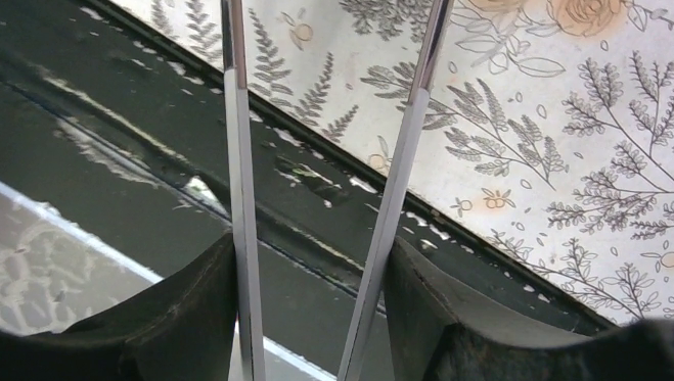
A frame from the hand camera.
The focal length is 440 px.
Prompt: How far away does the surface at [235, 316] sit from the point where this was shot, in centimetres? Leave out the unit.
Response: 12.8

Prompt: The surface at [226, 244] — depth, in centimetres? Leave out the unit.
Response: 12.9

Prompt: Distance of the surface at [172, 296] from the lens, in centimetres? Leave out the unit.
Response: 9.0

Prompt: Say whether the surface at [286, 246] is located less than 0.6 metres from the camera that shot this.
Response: yes

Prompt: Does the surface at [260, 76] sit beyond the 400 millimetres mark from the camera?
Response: no

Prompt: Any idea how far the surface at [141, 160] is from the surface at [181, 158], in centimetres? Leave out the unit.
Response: 2.3

